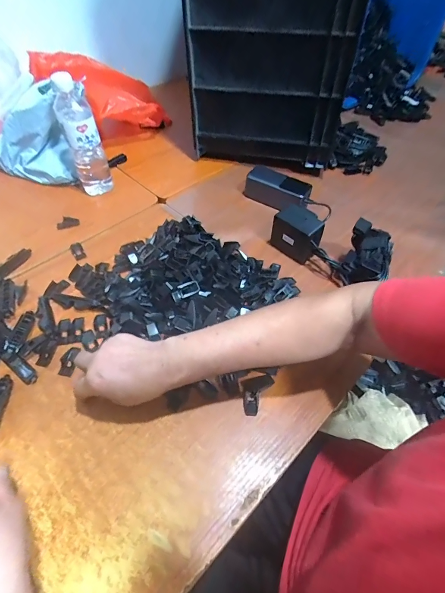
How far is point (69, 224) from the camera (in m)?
0.61
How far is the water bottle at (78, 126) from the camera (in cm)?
61.4
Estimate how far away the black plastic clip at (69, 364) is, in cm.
45.2
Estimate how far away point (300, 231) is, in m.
0.55
